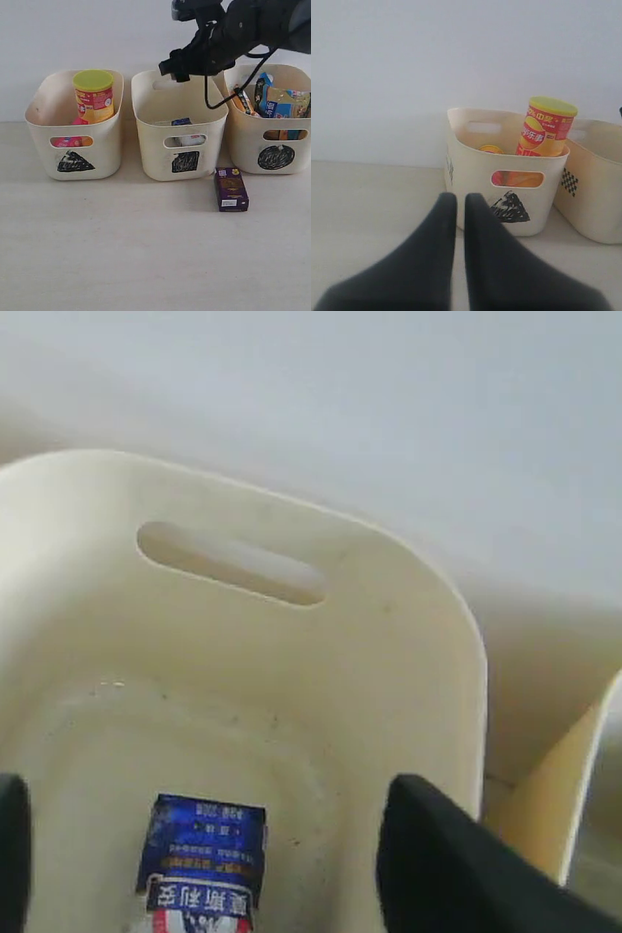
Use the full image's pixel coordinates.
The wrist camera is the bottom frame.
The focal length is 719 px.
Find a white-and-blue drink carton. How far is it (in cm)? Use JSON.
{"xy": [199, 888], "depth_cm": 26.1}
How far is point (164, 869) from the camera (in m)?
0.27
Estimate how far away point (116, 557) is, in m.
0.29
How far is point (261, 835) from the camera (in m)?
0.28
